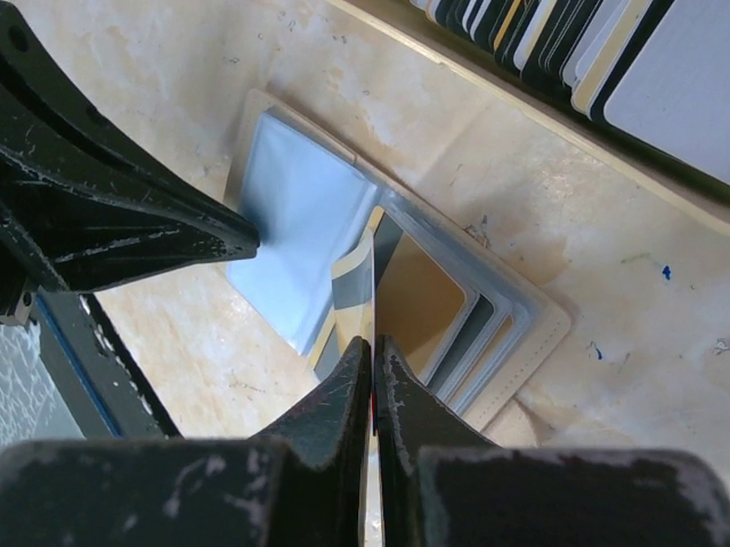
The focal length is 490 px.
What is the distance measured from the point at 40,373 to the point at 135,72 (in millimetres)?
324

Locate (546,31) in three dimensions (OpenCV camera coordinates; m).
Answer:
(0.044, -0.059, 0.118)

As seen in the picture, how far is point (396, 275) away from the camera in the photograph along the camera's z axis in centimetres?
18.2

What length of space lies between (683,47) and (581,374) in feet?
0.345

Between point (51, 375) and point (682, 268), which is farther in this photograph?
point (51, 375)

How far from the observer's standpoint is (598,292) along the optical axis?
154 millimetres

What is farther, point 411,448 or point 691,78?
point 691,78

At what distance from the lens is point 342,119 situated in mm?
199

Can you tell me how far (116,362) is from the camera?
1.231ft

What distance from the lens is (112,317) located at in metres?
0.364

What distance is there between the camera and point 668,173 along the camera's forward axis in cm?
11.1

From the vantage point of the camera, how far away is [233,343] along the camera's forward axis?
0.924 ft

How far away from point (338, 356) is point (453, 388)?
0.057m

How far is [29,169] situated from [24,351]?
0.401 metres

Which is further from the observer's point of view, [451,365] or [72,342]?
[72,342]

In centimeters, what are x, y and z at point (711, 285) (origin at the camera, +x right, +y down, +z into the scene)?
(9.9, 0.3, 13.5)

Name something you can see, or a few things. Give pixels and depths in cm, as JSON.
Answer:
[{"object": "tan tray", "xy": [703, 211], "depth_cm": 9.6}, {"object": "tan panel", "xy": [423, 302], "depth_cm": 17.7}]

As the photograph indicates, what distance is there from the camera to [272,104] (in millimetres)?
218
